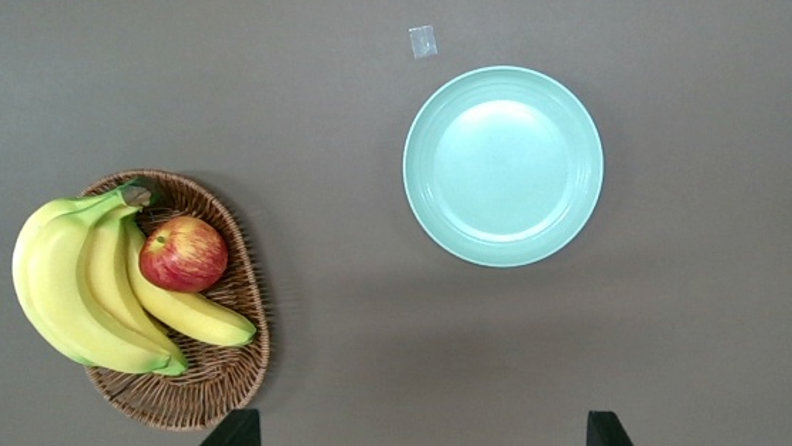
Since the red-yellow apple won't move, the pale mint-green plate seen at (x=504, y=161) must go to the left in the image to meet it.
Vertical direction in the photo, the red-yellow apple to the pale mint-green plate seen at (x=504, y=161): up.
